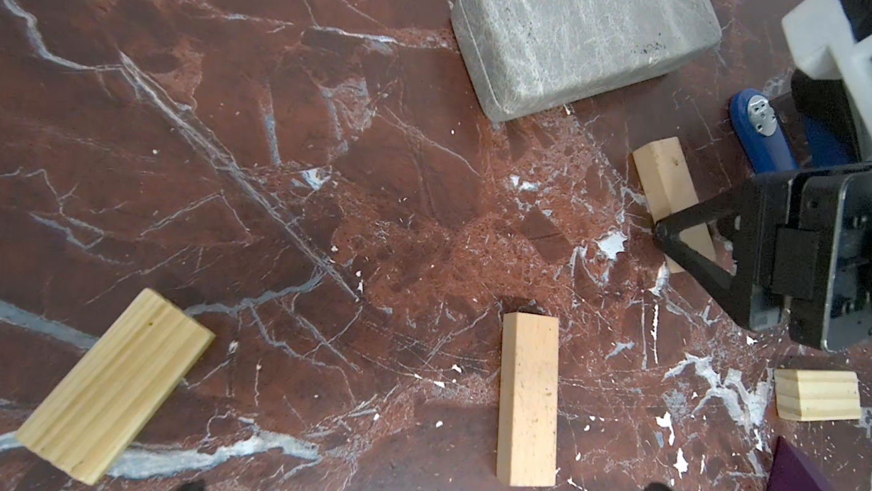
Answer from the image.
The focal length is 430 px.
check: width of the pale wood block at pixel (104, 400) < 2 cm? no
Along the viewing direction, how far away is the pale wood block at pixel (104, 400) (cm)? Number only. 15.2
